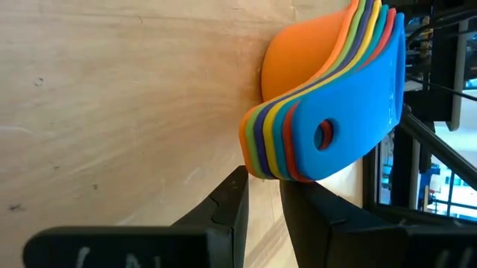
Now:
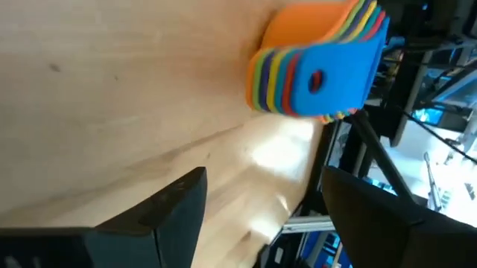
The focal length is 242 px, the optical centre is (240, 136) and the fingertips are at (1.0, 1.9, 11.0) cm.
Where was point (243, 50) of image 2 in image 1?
[242, 97]
